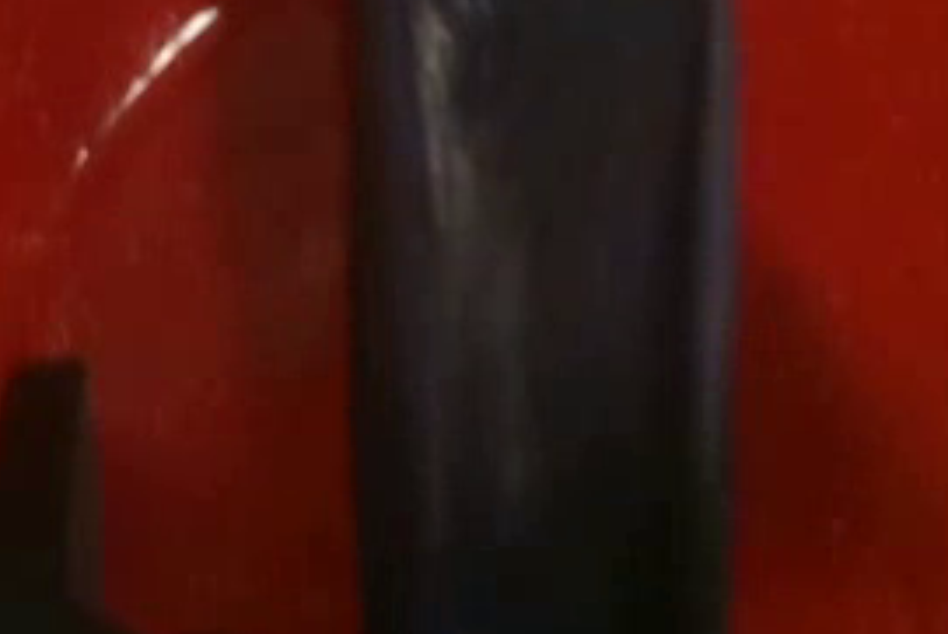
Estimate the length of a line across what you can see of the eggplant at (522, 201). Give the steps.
Actual size ≈ 3.8 cm
Edge pixels: (355, 201), (732, 201)
Apparent size = 732 - 355 = 377 px
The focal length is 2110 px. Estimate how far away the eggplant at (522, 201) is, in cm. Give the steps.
Depth = focal length * actual size / apparent size = 2110 * 3.8 / 377 = 21.3 cm
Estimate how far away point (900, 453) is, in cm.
23.2
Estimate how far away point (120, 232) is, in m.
0.234
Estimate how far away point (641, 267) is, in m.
0.210
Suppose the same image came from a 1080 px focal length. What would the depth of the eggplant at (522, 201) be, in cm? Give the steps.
Depth = focal length * actual size / apparent size = 1080 * 3.8 / 377 = 10.9 cm
